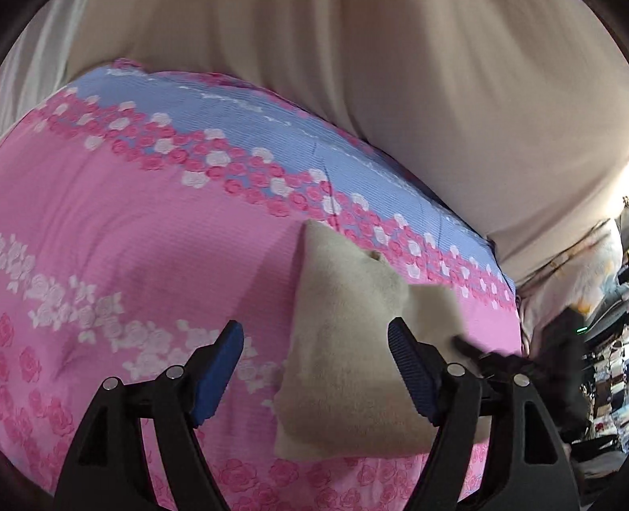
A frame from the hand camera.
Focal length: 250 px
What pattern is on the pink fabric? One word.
Floral
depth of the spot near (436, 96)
approx. 362 mm
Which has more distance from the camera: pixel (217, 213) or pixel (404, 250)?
pixel (404, 250)
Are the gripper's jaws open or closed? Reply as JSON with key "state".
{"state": "open"}
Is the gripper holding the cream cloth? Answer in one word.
No
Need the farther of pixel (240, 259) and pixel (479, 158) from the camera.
pixel (479, 158)
